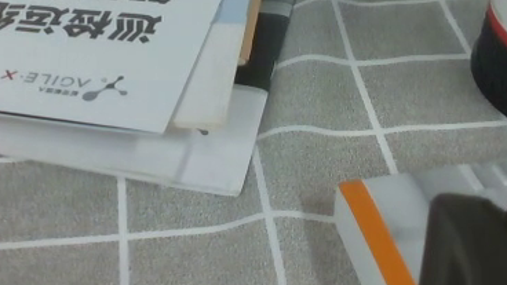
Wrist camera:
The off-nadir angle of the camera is 45°.
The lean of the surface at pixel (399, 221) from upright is 90°.
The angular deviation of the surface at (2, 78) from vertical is 86°.
